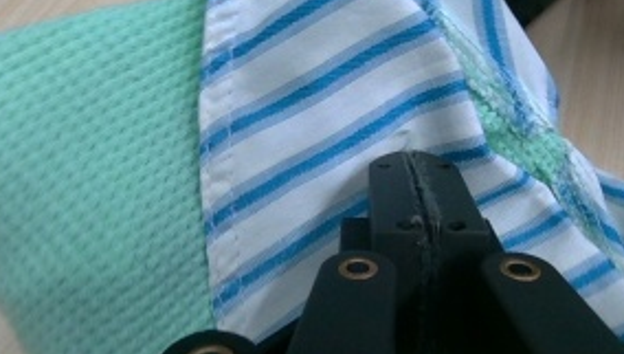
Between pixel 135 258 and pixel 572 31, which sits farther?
pixel 572 31

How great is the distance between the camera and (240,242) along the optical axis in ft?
0.323

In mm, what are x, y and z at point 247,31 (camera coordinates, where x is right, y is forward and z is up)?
(-14, 107, 32)

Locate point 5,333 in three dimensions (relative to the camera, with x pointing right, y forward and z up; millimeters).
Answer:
(-68, 116, -35)

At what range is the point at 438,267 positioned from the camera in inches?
2.97

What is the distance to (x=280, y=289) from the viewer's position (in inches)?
3.62

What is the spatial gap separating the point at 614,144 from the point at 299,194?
0.120 meters

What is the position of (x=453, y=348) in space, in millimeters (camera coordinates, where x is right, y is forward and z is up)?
(23, 77, -28)

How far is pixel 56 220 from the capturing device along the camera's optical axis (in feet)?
0.346

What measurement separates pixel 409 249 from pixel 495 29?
0.180 feet

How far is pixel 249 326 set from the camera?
91 mm

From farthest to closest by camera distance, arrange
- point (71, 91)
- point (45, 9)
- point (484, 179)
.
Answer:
point (45, 9) > point (71, 91) > point (484, 179)

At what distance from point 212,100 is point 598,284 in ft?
0.284

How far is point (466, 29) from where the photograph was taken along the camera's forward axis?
9.4 centimetres

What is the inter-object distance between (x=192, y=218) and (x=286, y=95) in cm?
3.4

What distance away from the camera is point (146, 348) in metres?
0.099

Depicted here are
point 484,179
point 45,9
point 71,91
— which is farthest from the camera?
point 45,9

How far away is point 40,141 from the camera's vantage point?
10.7 centimetres

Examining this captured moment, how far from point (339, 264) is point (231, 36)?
0.061 metres

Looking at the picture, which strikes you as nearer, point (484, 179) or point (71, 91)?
point (484, 179)

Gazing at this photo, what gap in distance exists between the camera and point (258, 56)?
0.353ft

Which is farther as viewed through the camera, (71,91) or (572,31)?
(572,31)

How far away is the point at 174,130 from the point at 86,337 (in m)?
0.047
